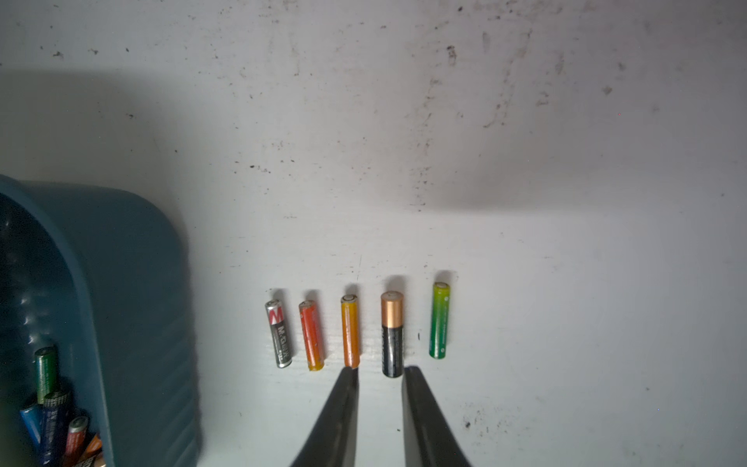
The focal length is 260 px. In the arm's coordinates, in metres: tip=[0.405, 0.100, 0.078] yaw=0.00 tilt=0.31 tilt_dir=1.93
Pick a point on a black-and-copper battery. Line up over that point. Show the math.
Black-and-copper battery: at (392, 299)
Spot straight below the gripper: (385, 306)
Error right in the image: about 0.004 m
Error up in the image: about 0.005 m
Image right, in the arm's axes = (cos(yaw), sin(yaw)) = (cos(0.00), sin(0.00)) = (1.000, 0.000)
Image up, in the arm's axes = (-sin(yaw), cos(yaw)) = (0.000, 1.000)
Move = error right * image right + error up * image up = 0.004 * (1.000, 0.000) + 0.005 * (0.000, 1.000) = (0.004, 0.005) m
Target = tip + move = (0.405, 0.100) + (0.004, 0.005) = (0.409, 0.105) m
Length of the move = sqrt(0.004^2 + 0.005^2) = 0.006 m
Lined up before the move (within 0.02 m)? 0.006 < 0.02, so yes
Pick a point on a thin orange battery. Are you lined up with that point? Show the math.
Thin orange battery: at (309, 318)
Spot straight below the gripper: (385, 306)
Error right in the image: about -0.048 m
Error up in the image: about -0.012 m
Image right, in the arm's axes = (cos(yaw), sin(yaw)) = (cos(0.00), sin(0.00)) = (1.000, 0.000)
Image up, in the arm's axes = (-sin(yaw), cos(yaw)) = (0.000, 1.000)
Move = error right * image right + error up * image up = -0.048 * (1.000, 0.000) + (-0.012) * (0.000, 1.000) = (-0.048, -0.012) m
Target = tip + move = (0.405, 0.100) + (-0.048, -0.012) = (0.357, 0.088) m
Length of the move = sqrt((-0.048)^2 + (-0.012)^2) = 0.049 m
Lined up (within 0.02 m)? 0.049 >= 0.02, so no
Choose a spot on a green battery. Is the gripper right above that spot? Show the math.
Green battery: at (442, 290)
Spot straight below the gripper: (385, 306)
Error right in the image: about 0.033 m
Error up in the image: about 0.009 m
Image right, in the arm's axes = (cos(yaw), sin(yaw)) = (cos(0.00), sin(0.00)) = (1.000, 0.000)
Image up, in the arm's axes = (-sin(yaw), cos(yaw)) = (0.000, 1.000)
Move = error right * image right + error up * image up = 0.033 * (1.000, 0.000) + 0.009 * (0.000, 1.000) = (0.033, 0.009) m
Target = tip + move = (0.405, 0.100) + (0.033, 0.009) = (0.438, 0.109) m
Length of the move = sqrt(0.033^2 + 0.009^2) = 0.034 m
Lined up (within 0.02 m)? 0.034 >= 0.02, so no
